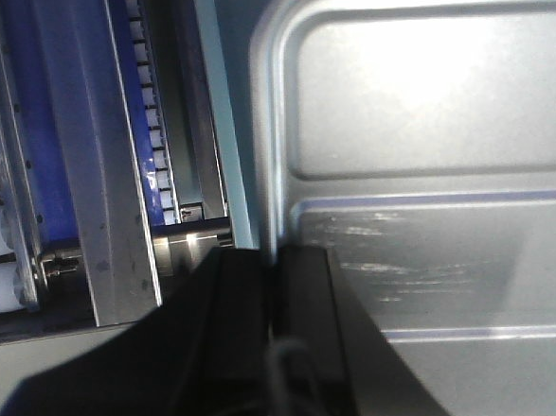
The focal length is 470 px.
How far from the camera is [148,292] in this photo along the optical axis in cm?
26.7

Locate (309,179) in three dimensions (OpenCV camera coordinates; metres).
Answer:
(0.008, -0.007, 0.117)

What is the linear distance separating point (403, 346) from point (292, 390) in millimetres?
91

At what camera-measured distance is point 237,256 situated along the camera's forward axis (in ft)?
0.349

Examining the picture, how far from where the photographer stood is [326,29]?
10.1cm

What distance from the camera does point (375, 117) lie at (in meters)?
0.112

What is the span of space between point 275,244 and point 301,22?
51mm

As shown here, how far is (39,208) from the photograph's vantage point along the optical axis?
0.277 meters

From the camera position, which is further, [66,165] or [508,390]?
[66,165]

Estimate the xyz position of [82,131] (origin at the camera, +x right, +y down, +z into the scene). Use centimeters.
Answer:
(-10.4, -4.1, 24.7)

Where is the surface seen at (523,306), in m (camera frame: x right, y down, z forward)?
(0.074, 0.030, 0.148)

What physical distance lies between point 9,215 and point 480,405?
250mm

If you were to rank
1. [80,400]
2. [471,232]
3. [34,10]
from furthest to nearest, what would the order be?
[34,10], [471,232], [80,400]

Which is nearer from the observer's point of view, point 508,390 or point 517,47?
point 517,47

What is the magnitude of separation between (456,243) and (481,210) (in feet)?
0.039

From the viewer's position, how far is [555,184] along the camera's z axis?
129 mm

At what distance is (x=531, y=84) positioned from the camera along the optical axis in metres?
0.111

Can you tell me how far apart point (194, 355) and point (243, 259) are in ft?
0.119

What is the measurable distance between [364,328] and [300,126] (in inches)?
1.95

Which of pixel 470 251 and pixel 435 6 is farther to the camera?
pixel 470 251

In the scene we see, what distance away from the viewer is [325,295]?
0.093 metres

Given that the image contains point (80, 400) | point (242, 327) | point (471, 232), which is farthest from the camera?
point (471, 232)

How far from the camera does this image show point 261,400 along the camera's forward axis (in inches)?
2.90
